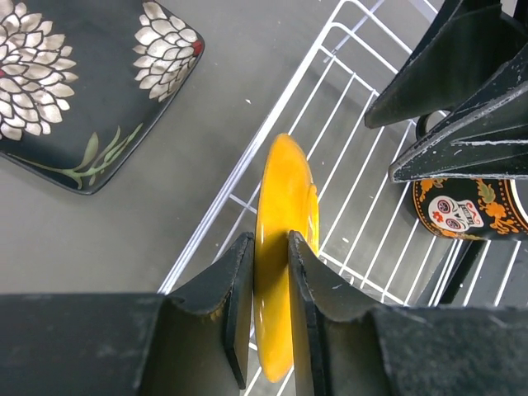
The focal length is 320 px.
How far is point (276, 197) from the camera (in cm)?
14.9
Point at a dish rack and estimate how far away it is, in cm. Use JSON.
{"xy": [376, 243], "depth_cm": 37.1}
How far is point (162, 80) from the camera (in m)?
0.308
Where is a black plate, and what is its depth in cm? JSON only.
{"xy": [94, 69], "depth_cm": 29.8}
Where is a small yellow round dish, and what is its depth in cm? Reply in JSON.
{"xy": [289, 206], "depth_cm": 15.3}
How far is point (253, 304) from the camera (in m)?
0.137
